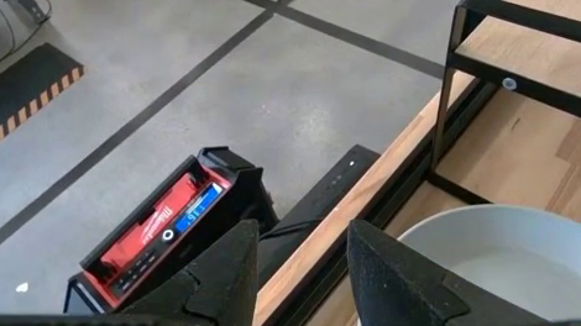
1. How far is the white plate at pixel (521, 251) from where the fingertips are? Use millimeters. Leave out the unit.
255
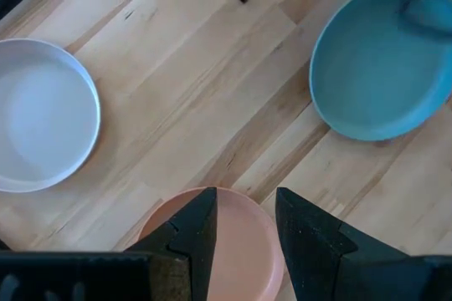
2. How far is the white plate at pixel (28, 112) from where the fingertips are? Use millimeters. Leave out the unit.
354
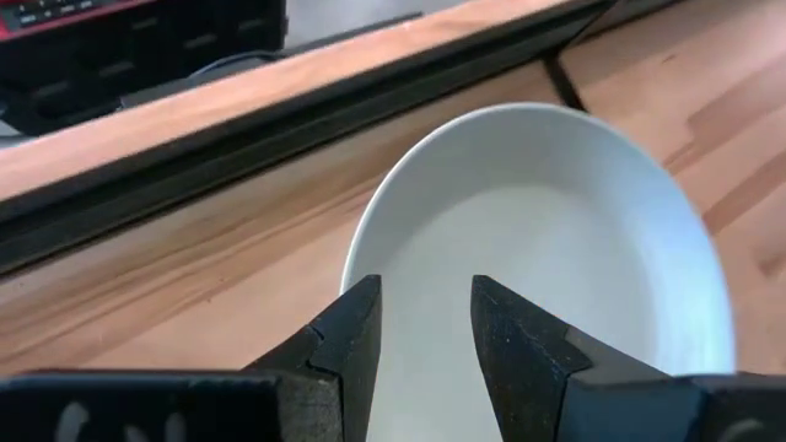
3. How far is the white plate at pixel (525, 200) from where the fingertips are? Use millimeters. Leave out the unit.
115
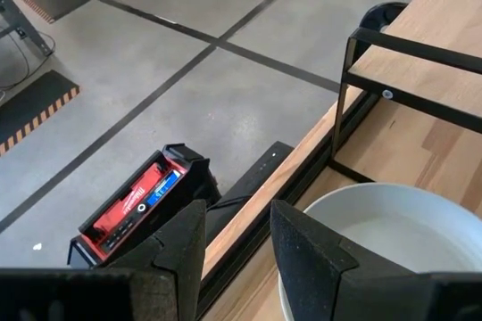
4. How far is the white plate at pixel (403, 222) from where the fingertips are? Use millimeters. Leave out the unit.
255
